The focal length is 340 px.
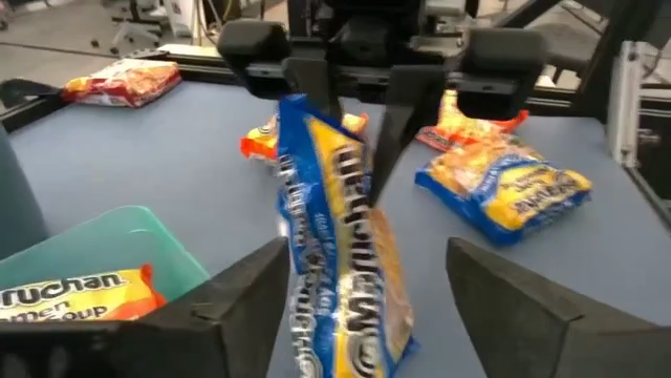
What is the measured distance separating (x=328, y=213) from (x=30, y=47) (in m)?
4.615

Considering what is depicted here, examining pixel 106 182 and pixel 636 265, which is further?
pixel 106 182

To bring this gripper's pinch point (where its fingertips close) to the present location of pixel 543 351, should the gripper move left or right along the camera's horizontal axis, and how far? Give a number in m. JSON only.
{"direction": "right", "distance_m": 0.028}

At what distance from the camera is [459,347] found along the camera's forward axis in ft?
0.708

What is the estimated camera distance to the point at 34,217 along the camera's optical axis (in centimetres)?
26.4

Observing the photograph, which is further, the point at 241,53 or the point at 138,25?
the point at 138,25

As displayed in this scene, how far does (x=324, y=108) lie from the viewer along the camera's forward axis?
0.192 m

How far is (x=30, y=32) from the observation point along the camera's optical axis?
367.3cm

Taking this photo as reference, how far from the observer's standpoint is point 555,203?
28.8 cm

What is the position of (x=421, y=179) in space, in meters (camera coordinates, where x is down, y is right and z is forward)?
(-0.013, 0.083, 0.339)

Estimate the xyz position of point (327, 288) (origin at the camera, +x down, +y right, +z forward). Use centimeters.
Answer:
(3.6, -0.4, 12.9)

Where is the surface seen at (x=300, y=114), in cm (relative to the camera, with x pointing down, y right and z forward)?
(-2.7, -1.3, 11.9)

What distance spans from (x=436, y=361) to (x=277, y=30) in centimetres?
22.3

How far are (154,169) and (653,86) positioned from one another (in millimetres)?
684

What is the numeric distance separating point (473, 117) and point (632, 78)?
0.318 meters

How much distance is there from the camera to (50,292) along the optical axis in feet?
0.603

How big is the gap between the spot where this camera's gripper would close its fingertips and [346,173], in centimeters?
3.1

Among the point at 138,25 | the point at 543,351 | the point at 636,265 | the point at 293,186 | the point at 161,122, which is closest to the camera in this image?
the point at 543,351

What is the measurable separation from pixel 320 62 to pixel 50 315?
0.193 meters

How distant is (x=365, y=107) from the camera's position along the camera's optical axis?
0.493 metres

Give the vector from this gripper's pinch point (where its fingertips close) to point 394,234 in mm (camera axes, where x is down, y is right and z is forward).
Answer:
(17, 38, 183)

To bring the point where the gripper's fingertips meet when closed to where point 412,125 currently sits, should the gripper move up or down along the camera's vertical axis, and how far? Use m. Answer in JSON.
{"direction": "up", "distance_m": 0.058}

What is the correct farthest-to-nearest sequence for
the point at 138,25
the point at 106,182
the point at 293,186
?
1. the point at 138,25
2. the point at 106,182
3. the point at 293,186

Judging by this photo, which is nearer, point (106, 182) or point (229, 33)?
point (229, 33)

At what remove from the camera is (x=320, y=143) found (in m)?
0.121

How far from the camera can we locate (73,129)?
428mm

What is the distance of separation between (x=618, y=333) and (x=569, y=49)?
142.2cm
